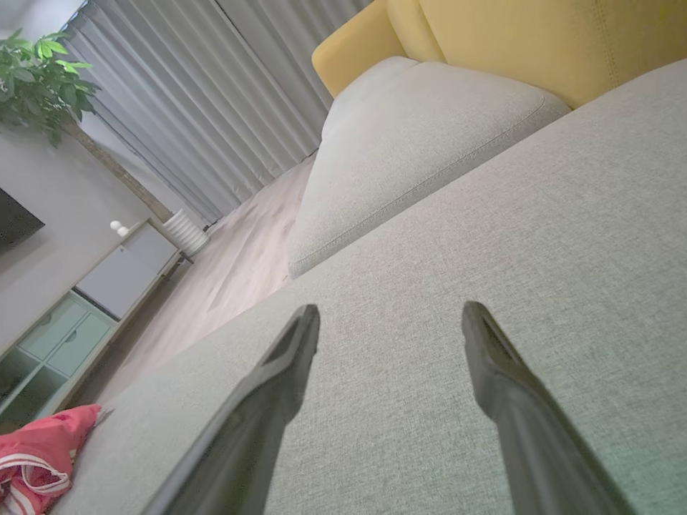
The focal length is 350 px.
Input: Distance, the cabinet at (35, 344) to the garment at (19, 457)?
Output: 1.92 m
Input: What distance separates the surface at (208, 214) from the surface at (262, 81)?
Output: 1.50 m
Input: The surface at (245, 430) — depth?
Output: 0.07 m
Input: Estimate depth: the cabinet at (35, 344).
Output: 1.88 m
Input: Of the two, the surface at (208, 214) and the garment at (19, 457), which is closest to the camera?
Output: the garment at (19, 457)
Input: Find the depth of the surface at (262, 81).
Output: 3.45 m
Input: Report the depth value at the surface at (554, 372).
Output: 0.16 m
